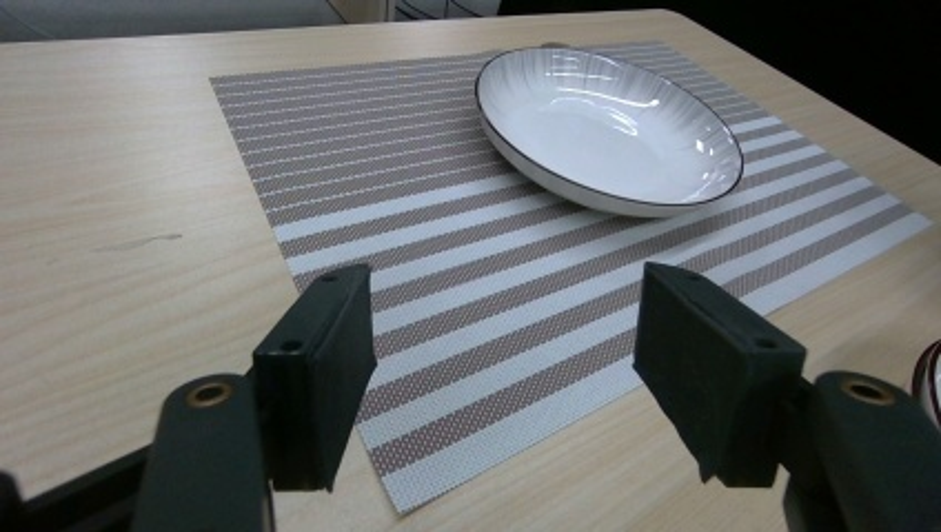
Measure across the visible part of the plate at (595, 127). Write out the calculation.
Actual size ≈ 17.5 cm
Edge pixels: (475, 90), (741, 179)
Size in pixels = √((741 − 475)² + (179 − 90)²) = 280 px
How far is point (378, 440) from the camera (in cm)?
18.1
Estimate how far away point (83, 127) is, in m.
0.27
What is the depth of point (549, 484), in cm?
18.2
